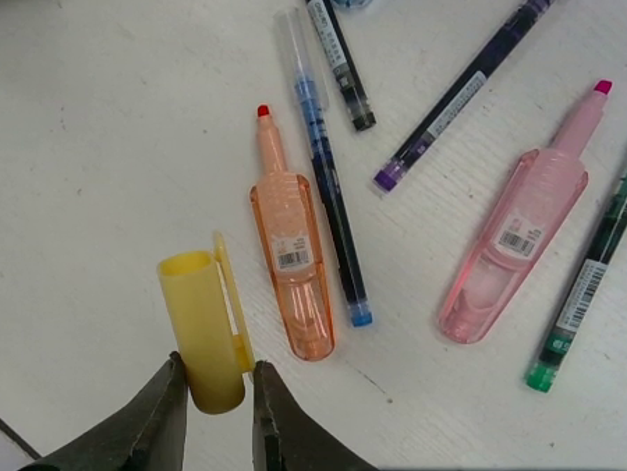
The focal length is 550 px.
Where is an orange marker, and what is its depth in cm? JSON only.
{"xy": [279, 198], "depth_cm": 24.1}
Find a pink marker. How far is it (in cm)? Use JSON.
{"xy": [548, 181], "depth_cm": 21.5}
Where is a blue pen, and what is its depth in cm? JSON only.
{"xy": [307, 84], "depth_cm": 23.7}
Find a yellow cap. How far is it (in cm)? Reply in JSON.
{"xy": [218, 356], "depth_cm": 13.6}
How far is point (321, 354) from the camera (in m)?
0.251
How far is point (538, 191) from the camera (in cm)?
21.6
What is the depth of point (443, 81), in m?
0.229
